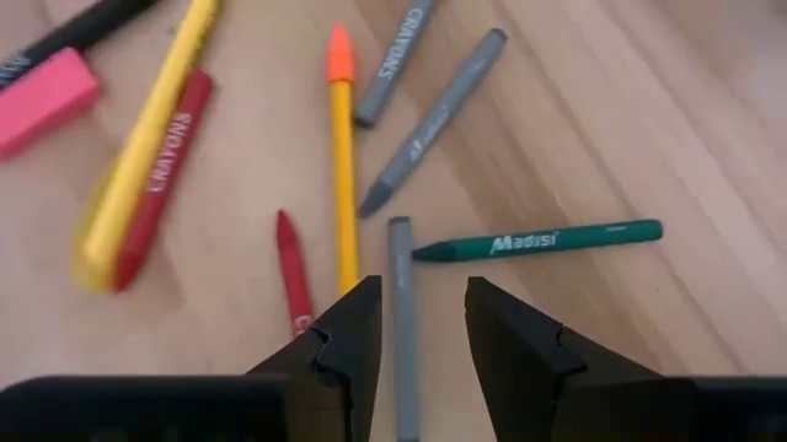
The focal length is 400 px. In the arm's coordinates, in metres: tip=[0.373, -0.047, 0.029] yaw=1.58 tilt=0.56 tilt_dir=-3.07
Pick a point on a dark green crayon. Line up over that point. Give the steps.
Dark green crayon: pixel (485, 247)
Where the gripper would land: (424, 294)
Error right in the picture ~ 0.021 m
Error up in the picture ~ 0.016 m
Picture right, in the arm's axes = (cos(yaw), sin(yaw)) = (cos(1.58), sin(1.58)) = (-0.009, 1.000)
Picture up, in the arm's axes = (-sin(yaw), cos(yaw)) = (-1.000, -0.009)
Move = error right * picture right + error up * picture up = 0.021 * (-0.009, 1.000) + 0.016 * (-1.000, -0.009) = (-0.016, 0.021) m
Goal = tip + move = (0.373, -0.047) + (-0.016, 0.021) = (0.357, -0.026) m
Distance to move = sqrt((-0.016)**2 + 0.021**2) = 0.026 m
Lined up before moving (within 0.02 m)? 0.026 >= 0.02, so no
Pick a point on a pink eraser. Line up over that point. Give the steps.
Pink eraser: pixel (55, 92)
Where the gripper would land: (424, 294)
Error right in the picture ~ -0.140 m
Error up in the picture ~ 0.074 m
Picture right, in the arm's axes = (cos(yaw), sin(yaw)) = (cos(1.58), sin(1.58)) = (-0.009, 1.000)
Picture up, in the arm's axes = (-sin(yaw), cos(yaw)) = (-1.000, -0.009)
Move = error right * picture right + error up * picture up = -0.140 * (-0.009, 1.000) + 0.074 * (-1.000, -0.009) = (-0.073, -0.141) m
Goal = tip + move = (0.373, -0.047) + (-0.073, -0.141) = (0.300, -0.188) m
Distance to move = sqrt((-0.073)**2 + (-0.141)**2) = 0.159 m
Lined up before moving (within 0.02 m)? 0.159 >= 0.02, so no
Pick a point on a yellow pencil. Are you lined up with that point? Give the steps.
Yellow pencil: pixel (340, 50)
Where the gripper would land: (424, 294)
Error right in the picture ~ -0.031 m
Error up in the picture ~ 0.089 m
Picture right, in the arm's axes = (cos(yaw), sin(yaw)) = (cos(1.58), sin(1.58)) = (-0.009, 1.000)
Picture up, in the arm's axes = (-sin(yaw), cos(yaw)) = (-1.000, -0.009)
Move = error right * picture right + error up * picture up = -0.031 * (-0.009, 1.000) + 0.089 * (-1.000, -0.009) = (-0.089, -0.032) m
Goal = tip + move = (0.373, -0.047) + (-0.089, -0.032) = (0.284, -0.079) m
Distance to move = sqrt((-0.089)**2 + (-0.032)**2) = 0.095 m
Lined up (within 0.02 m)? 0.095 >= 0.02, so no
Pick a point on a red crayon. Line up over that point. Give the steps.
Red crayon: pixel (185, 122)
Where the gripper would land: (424, 294)
Error right in the picture ~ -0.089 m
Error up in the picture ~ 0.063 m
Picture right, in the arm's axes = (cos(yaw), sin(yaw)) = (cos(1.58), sin(1.58)) = (-0.009, 1.000)
Picture up, in the arm's axes = (-sin(yaw), cos(yaw)) = (-1.000, -0.009)
Move = error right * picture right + error up * picture up = -0.089 * (-0.009, 1.000) + 0.063 * (-1.000, -0.009) = (-0.062, -0.090) m
Goal = tip + move = (0.373, -0.047) + (-0.062, -0.090) = (0.311, -0.137) m
Distance to move = sqrt((-0.062)**2 + (-0.090)**2) = 0.109 m
Lined up before moving (within 0.02 m)? 0.109 >= 0.02, so no
